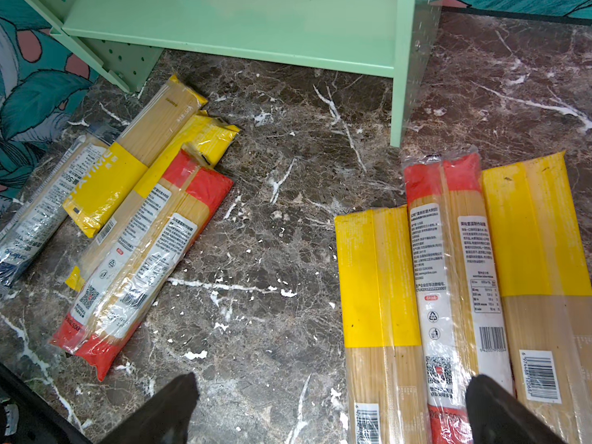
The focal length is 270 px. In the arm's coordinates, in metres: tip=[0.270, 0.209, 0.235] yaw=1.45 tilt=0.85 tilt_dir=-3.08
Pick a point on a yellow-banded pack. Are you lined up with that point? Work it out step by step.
Yellow-banded pack: at (378, 285)
Spot straight below the gripper: (367, 360)
Offset right in the picture ≈ 0.016 m
Offset up in the picture ≈ 0.068 m
Picture right, in the arm's axes = (cos(yaw), sin(yaw)) = (cos(1.45), sin(1.45)) = (0.121, 0.993)
Picture up, in the arm's axes = (-sin(yaw), cos(yaw)) = (-0.993, 0.121)
Move = offset right · picture right + offset up · picture up = 0.016 · (0.121, 0.993) + 0.068 · (-0.993, 0.121) = (-0.066, 0.024) m
New position = tip + move = (0.270, 0.209) + (-0.066, 0.024) = (0.204, 0.233) m
Length of the move = √((-0.066)² + 0.024²) = 0.070 m
Lined up (within 0.02 m)? 0.070 ≥ 0.02, so no
